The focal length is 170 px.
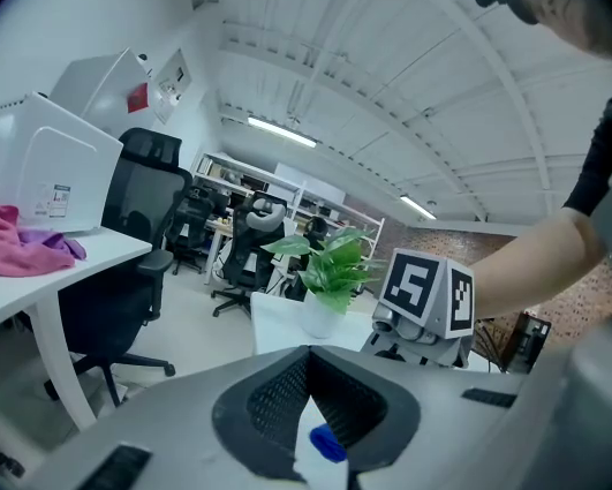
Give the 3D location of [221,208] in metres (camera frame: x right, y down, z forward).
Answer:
(-1.514, -0.682, 2.931)

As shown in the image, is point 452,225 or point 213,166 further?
point 452,225

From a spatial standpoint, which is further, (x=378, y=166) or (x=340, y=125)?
(x=378, y=166)

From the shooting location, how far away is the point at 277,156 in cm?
362.8

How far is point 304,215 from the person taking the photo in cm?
346.4

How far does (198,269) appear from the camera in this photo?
2243 millimetres

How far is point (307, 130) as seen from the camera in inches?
118.71

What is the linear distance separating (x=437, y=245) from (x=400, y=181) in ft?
6.18

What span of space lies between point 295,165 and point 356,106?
1.98m

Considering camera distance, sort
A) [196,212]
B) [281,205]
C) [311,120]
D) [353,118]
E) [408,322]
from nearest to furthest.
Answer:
[408,322]
[281,205]
[196,212]
[353,118]
[311,120]

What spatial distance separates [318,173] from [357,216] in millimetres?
1331

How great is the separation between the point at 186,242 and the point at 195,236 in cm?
14.1

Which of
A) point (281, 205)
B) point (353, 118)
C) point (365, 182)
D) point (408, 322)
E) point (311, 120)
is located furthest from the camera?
point (365, 182)

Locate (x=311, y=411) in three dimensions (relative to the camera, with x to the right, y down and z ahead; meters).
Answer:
(0.007, 0.185, 0.146)

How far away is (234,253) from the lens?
57.81 inches

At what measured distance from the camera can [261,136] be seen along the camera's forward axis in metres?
3.43

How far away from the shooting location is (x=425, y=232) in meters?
4.24

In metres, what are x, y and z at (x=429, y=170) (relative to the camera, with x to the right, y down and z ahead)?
(2.261, -1.410, 2.701)

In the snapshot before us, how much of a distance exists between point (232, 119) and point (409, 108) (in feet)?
10.91

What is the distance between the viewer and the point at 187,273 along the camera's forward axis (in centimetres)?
204.4

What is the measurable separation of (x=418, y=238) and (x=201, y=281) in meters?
5.14

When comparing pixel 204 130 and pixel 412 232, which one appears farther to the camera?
pixel 412 232

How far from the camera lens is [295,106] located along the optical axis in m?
2.42
